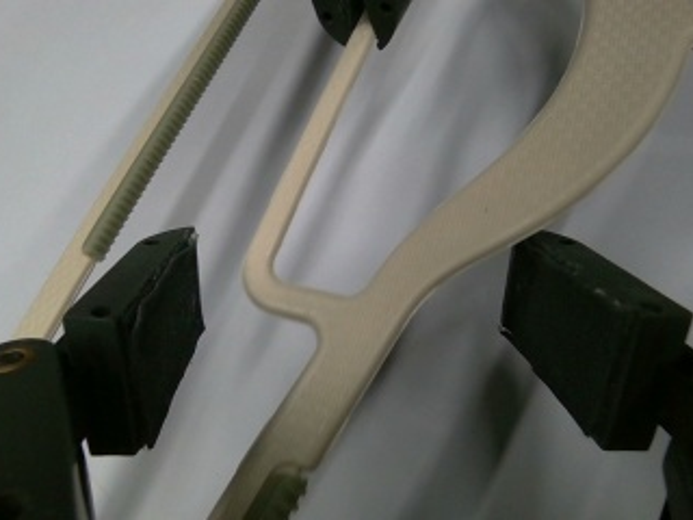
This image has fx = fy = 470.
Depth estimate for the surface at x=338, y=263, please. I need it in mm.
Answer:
Roughly 132 millimeters.
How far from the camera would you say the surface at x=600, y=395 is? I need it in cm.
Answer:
Maybe 7 centimeters.
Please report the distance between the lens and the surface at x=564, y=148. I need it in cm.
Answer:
Its depth is about 9 centimeters.
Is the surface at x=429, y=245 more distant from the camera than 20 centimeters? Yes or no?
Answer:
No
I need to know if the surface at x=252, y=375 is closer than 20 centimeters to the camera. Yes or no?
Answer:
Yes
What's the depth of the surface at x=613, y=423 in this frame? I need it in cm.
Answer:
7 centimeters or so.
